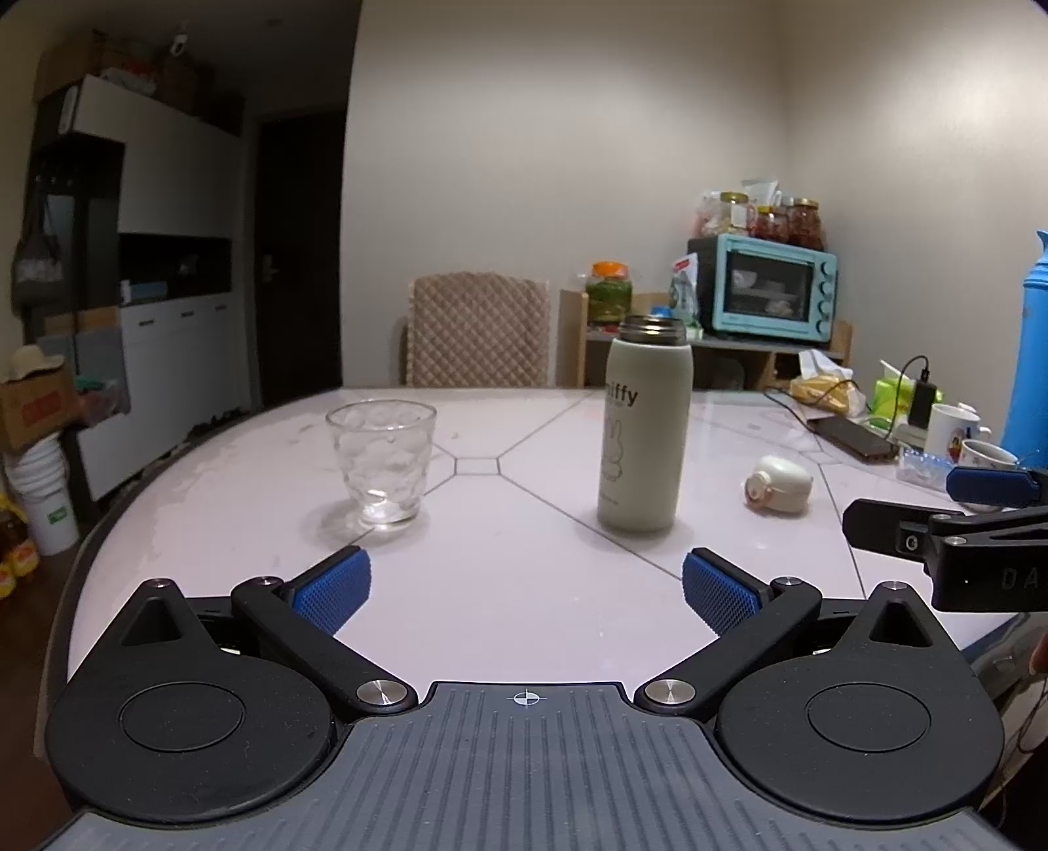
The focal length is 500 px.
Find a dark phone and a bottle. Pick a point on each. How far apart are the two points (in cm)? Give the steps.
Dark phone: pixel (838, 429), depth ≈ 61.3 cm
Bottle: pixel (649, 361), depth ≈ 33.3 cm
Offset in the image plane ≈ 37.1 cm
Depth offset = 61.3 − 33.3 = 28.0 cm
Total distance = √(offset in the image plane² + depth offset²) = √(37.1² + 28.0²) = 46.5 cm
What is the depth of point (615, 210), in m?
1.469
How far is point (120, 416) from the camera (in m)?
1.613
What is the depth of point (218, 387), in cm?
247.8
